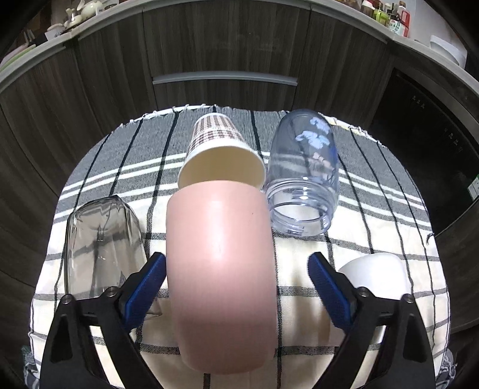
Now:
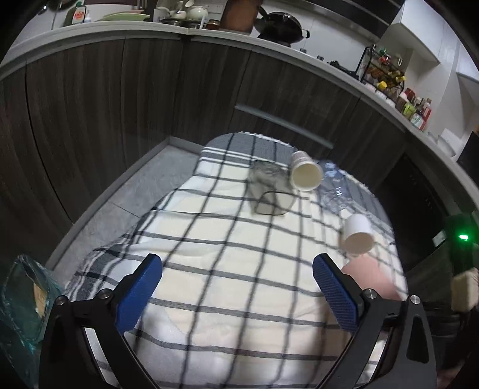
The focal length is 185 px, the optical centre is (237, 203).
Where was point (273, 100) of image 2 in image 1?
[193, 55]
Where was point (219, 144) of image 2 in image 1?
[80, 172]
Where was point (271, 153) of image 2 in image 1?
[161, 141]
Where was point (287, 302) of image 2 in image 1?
out of view
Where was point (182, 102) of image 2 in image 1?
[99, 107]
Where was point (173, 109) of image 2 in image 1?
[95, 118]
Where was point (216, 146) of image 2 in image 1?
[75, 178]
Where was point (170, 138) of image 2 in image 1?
hidden
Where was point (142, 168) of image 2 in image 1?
hidden
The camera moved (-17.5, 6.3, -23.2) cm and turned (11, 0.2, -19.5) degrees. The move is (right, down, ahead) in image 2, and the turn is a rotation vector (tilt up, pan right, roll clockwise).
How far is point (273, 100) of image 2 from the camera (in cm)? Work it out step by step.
Match in image 1: (193, 55)
Lens distortion: too large to triangulate
Depth by eye ≈ 83.9 cm
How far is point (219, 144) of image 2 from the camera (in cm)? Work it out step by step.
Match in image 1: (80, 172)
Lens distortion: too large to triangulate
Depth by eye ≈ 44.7 cm
